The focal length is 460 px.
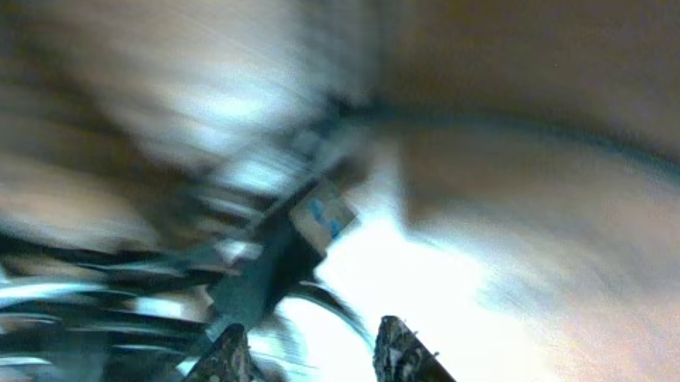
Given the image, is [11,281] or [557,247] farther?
[11,281]

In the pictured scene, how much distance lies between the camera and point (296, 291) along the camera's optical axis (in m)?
0.120

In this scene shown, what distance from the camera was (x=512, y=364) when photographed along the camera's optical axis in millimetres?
120

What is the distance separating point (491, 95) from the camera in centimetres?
9.8

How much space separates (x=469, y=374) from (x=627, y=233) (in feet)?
0.170

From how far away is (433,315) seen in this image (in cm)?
11.8

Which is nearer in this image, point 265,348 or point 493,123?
point 493,123

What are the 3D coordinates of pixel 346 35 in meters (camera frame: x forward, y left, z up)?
(0.098, -0.001, 0.033)

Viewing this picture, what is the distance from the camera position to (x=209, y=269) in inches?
4.79

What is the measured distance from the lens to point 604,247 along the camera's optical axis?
0.106 m

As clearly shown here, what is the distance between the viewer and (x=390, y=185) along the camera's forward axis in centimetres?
10.8

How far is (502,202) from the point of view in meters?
0.106

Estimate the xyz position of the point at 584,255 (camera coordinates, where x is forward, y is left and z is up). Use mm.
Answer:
(108, -55, -15)

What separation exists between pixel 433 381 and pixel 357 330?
0.179 feet

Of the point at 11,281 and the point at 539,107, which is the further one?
the point at 11,281

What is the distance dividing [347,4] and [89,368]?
0.438 ft

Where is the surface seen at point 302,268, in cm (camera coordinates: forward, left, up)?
(11.8, 1.0, -2.0)

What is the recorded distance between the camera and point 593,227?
0.105 metres

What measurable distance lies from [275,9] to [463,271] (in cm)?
7.4

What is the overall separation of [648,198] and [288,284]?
84mm

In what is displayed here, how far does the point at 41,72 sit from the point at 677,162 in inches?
5.75
